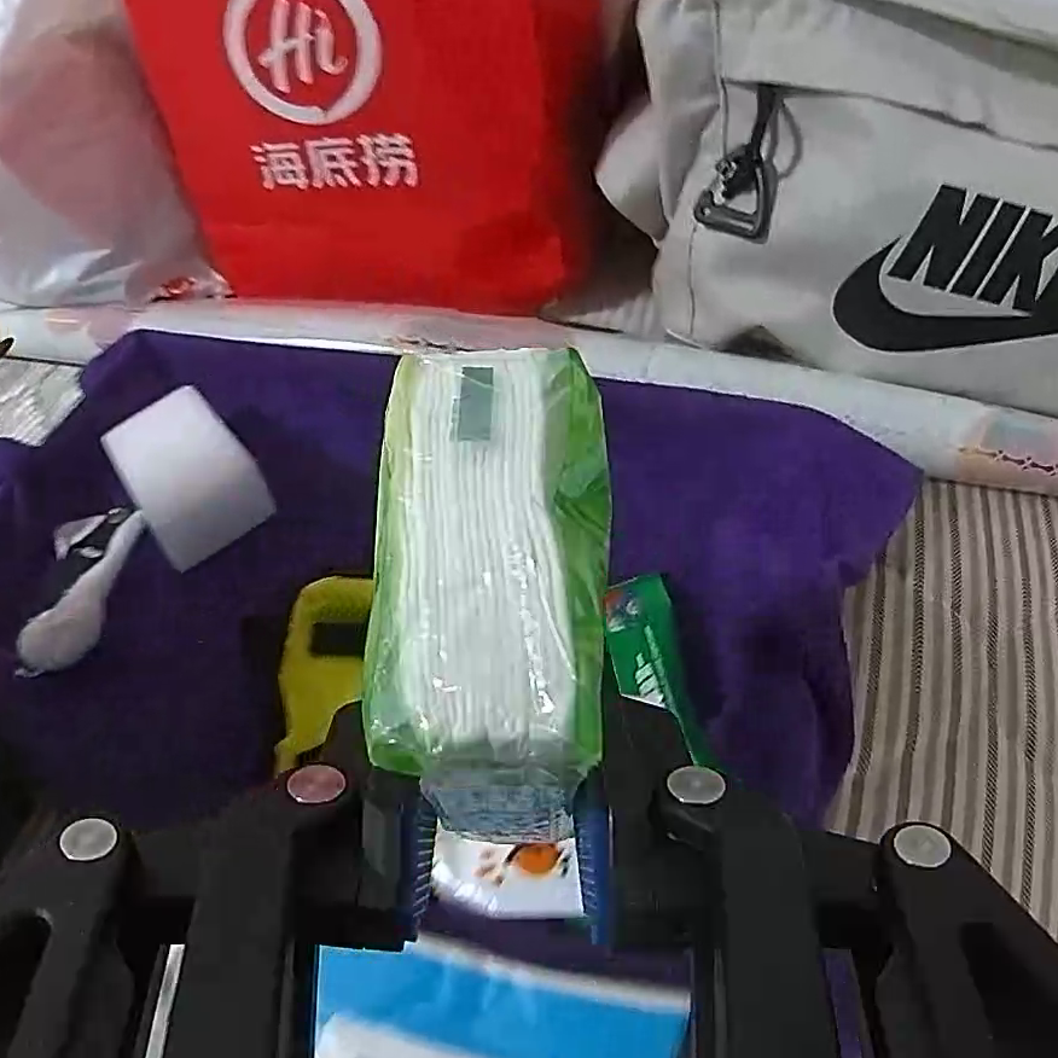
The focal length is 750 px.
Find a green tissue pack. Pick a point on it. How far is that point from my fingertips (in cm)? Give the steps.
Where the fingertips would meet: pixel (513, 656), depth ≈ 12.9 cm
Green tissue pack: pixel (487, 547), depth ≈ 8.4 cm
Ahead = object depth - fingertip depth = 8.4 - 12.9 = -4.5 cm
Right of the fingertips ≈ -0.3 cm
Down from the fingertips ≈ -2.6 cm
Straight-line distance = √(ahead² + right² + down²) = √((-4.5)² + (-0.3)² + (-2.6)²) = 5.2 cm
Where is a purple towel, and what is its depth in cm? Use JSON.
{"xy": [732, 511], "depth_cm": 25.5}
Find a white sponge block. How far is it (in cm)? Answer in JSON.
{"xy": [189, 492], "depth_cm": 27.2}
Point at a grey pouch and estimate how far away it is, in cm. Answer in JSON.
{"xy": [951, 210], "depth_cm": 23.3}
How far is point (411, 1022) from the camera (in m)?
0.117
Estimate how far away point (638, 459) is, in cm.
28.0
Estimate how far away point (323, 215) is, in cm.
37.1
